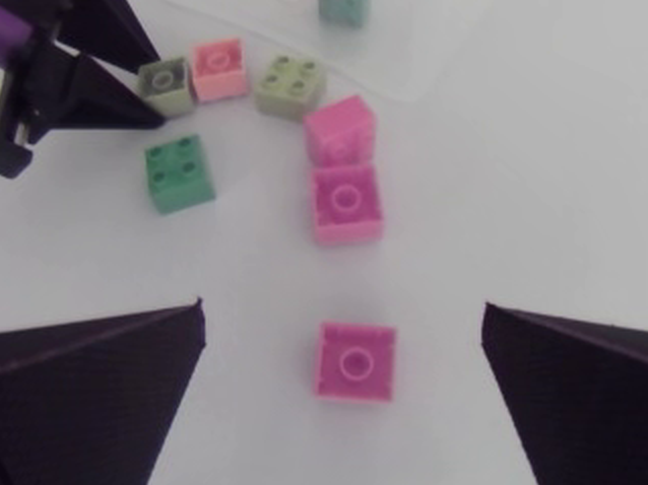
Pixel [602, 232] appears at a camera distance of 22.1cm.
Seen from the camera, the pink brick at pixel [356, 360] lies at a depth of 18.3cm.
From where the picture was taken, pixel [561, 165] is about 23.9cm away.
Looking at pixel [228, 84] and pixel [319, 173], what sits nearer the lens is pixel [319, 173].
The distance from the camera to pixel [285, 165] is 24.6cm.
The camera depth at pixel [208, 380] is 20.1cm.
Pixel [492, 173] is at a depth of 23.8cm.
The pink brick at pixel [356, 360] lies at a distance from pixel [319, 173] of about 8.8cm.
